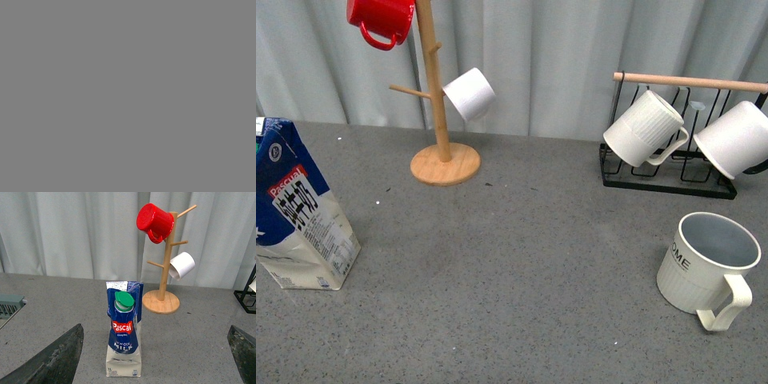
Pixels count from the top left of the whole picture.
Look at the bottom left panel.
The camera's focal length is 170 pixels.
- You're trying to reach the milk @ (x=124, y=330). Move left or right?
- Looks like left.
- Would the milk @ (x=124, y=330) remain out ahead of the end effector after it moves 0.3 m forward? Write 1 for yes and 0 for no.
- 0
